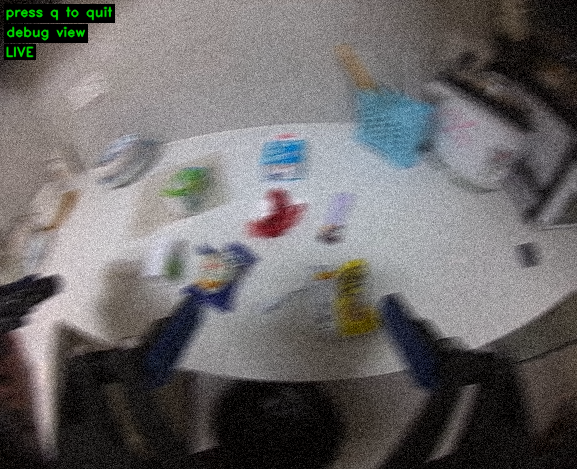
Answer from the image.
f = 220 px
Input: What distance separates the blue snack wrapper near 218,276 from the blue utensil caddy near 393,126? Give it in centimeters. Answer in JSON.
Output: {"result_cm": 40.5}
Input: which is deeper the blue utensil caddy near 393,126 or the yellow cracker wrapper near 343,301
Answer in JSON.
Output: {"result": "blue utensil caddy"}
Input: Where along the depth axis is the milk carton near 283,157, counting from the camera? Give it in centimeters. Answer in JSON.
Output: {"result_cm": 37.8}
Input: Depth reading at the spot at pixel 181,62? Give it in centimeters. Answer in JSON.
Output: {"result_cm": 35.6}
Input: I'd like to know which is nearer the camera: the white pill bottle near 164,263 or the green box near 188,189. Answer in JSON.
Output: {"result": "white pill bottle"}
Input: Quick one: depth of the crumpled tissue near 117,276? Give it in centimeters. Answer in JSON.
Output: {"result_cm": 27.6}
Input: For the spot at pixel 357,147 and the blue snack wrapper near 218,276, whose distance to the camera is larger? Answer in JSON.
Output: {"result": "spot at pixel 357,147"}
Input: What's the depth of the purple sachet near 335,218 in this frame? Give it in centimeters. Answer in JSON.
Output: {"result_cm": 33.9}
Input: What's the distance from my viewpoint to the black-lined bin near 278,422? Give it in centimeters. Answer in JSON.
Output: {"result_cm": 49.0}
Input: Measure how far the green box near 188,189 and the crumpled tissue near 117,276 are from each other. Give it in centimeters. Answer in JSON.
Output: {"result_cm": 19.2}
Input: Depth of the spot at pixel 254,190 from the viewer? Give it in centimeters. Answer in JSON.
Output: {"result_cm": 39.5}
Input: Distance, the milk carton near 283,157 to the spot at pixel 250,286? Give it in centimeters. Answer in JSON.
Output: {"result_cm": 22.8}
